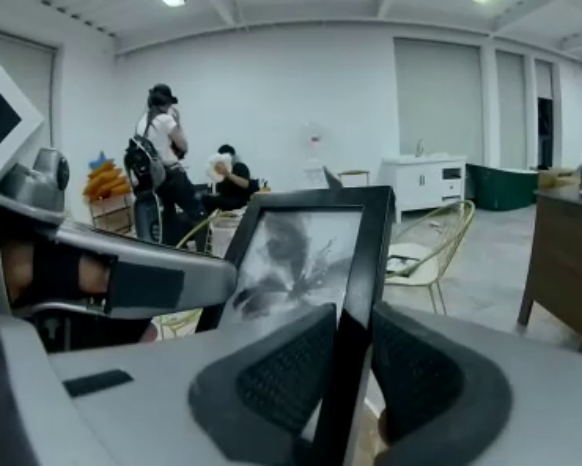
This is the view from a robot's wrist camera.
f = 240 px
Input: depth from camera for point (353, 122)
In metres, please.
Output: 2.69 metres
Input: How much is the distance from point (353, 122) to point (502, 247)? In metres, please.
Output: 2.23 metres
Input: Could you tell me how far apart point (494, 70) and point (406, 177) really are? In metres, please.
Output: 2.39 metres
